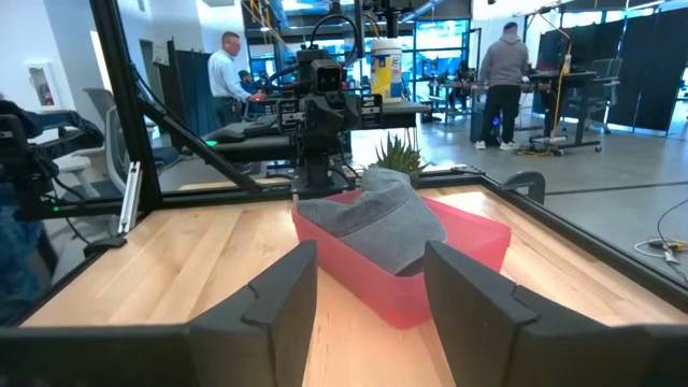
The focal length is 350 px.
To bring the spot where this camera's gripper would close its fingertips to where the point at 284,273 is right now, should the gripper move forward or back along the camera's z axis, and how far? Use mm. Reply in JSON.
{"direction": "back", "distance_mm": 30}

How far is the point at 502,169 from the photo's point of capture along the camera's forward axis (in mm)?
3454

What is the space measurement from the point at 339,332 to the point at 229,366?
344mm

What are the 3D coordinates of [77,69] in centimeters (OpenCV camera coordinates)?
(-227.0, -108.5, 297.2)

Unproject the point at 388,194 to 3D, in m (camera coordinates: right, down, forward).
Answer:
(0.059, -0.002, 0.443)

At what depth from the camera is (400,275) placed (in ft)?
1.284

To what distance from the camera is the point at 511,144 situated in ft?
13.350

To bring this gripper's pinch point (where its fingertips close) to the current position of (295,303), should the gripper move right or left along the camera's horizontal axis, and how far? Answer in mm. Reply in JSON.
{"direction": "left", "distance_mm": 20}

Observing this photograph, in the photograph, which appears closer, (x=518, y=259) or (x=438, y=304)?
(x=438, y=304)

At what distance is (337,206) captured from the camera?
459 millimetres

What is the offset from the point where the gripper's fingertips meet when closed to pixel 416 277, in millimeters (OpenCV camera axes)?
(61, 61, 227)

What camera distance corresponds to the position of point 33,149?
0.665 m

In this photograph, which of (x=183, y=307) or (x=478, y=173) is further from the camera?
(x=478, y=173)

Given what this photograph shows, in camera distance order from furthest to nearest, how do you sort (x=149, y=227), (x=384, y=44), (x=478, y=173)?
(x=384, y=44), (x=478, y=173), (x=149, y=227)

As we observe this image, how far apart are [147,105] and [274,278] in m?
0.735

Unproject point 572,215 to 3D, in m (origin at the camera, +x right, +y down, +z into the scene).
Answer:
(1.656, 0.144, 2.487)

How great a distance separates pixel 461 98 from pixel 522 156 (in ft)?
4.283

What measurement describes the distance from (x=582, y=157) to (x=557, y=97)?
0.741 meters

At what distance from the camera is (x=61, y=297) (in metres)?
0.450

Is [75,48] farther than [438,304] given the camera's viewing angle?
Yes

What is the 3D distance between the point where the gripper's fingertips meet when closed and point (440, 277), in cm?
2.3

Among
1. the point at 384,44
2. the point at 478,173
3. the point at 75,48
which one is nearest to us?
the point at 478,173

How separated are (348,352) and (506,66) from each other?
3.969m

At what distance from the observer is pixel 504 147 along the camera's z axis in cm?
411.5

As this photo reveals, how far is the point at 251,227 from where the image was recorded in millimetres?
632

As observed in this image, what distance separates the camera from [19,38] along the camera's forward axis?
2652 mm

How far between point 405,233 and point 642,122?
5782 mm
